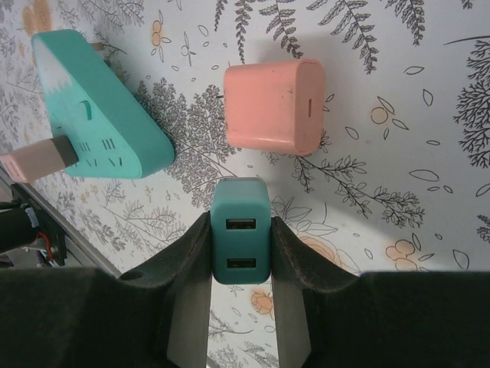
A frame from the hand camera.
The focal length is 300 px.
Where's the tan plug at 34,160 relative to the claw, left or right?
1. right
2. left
2
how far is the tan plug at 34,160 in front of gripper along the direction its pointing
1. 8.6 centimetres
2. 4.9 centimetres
1
